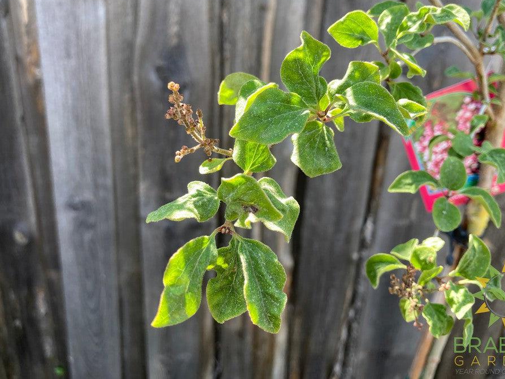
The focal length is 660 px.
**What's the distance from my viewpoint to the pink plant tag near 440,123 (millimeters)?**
596mm

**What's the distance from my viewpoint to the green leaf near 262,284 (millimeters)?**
374mm

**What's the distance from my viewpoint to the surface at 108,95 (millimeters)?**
771mm

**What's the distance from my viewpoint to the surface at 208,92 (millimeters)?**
774mm

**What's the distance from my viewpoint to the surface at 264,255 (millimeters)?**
381mm

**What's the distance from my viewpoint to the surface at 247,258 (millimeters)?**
377mm

